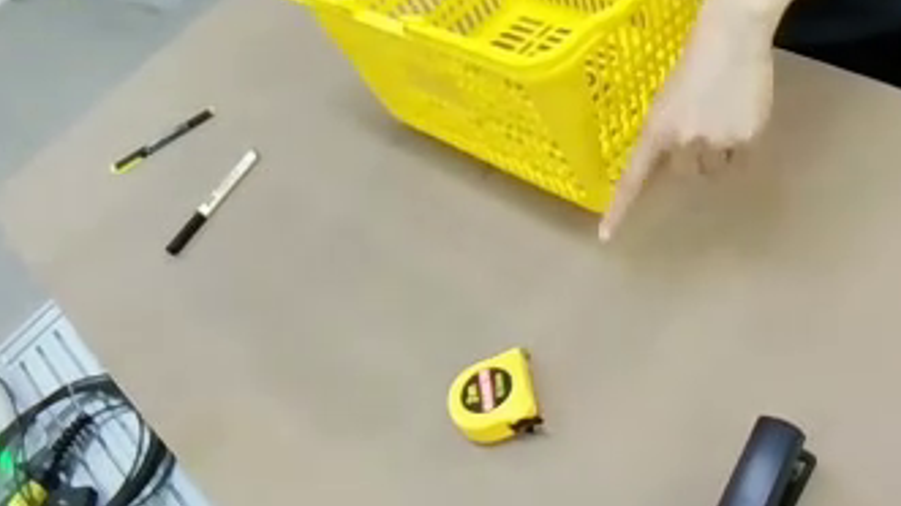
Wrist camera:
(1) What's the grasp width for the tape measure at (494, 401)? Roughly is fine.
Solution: 0.06m.
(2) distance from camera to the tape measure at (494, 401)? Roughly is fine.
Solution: 0.66m.
